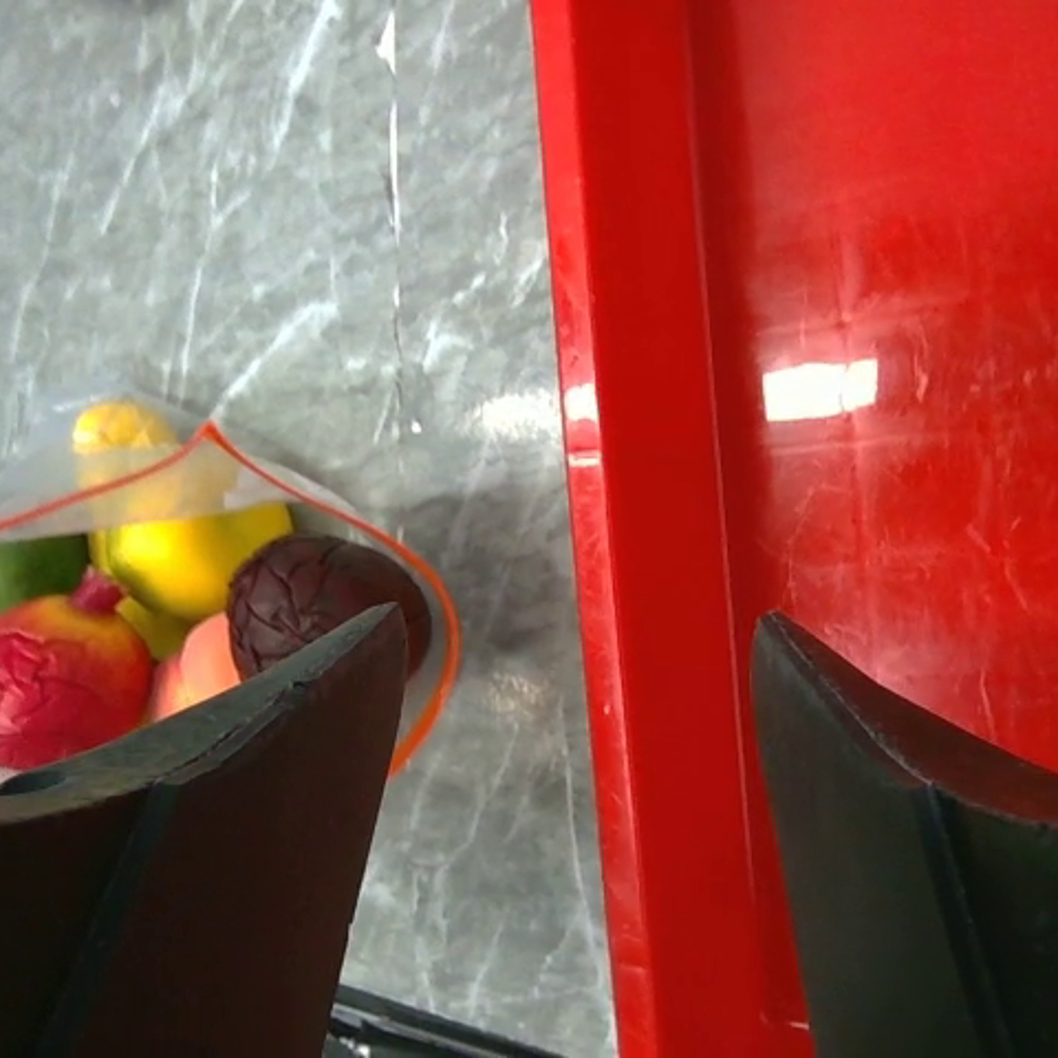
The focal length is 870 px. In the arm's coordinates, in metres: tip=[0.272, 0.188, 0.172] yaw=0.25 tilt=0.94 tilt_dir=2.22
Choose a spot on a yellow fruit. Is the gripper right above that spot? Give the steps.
Yellow fruit: pixel (177, 567)
Going straight down, the gripper lands at: (811, 564)
Gap right in the image ≈ -0.228 m
Gap up in the image ≈ -0.006 m
Image right, in the arm's axes = (cos(yaw), sin(yaw)) = (cos(0.25), sin(0.25)) = (0.969, 0.247)
Image up, in the arm's axes = (-sin(yaw), cos(yaw)) = (-0.247, 0.969)
Move = gap right · image right + gap up · image up = -0.228 · (0.969, 0.247) + (-0.006) · (-0.247, 0.969) = (-0.219, -0.062) m
Target = tip + move = (0.272, 0.188) + (-0.219, -0.062) = (0.053, 0.126) m
Distance to move = √((-0.219)² + (-0.062)²) = 0.228 m
Lined up (within 0.02 m)? 0.228 ≥ 0.02, so no
